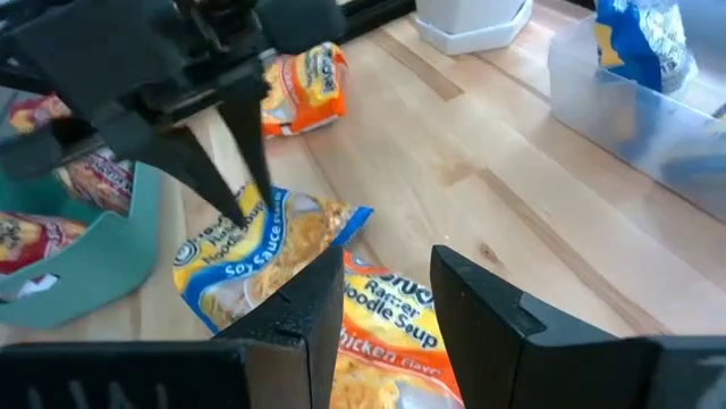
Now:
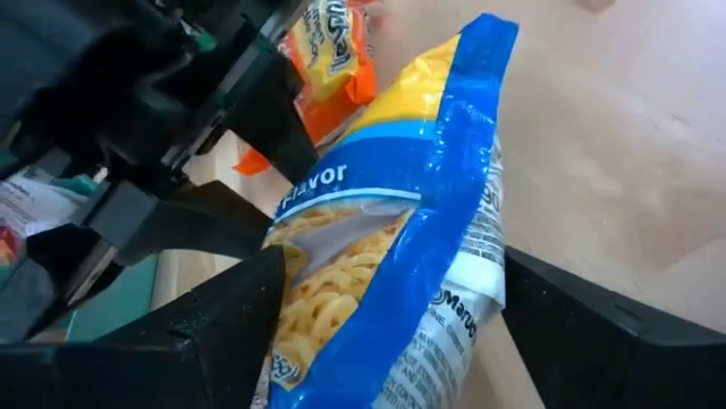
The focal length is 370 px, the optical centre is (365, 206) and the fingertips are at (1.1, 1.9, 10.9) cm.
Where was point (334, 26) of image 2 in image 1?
[326, 71]
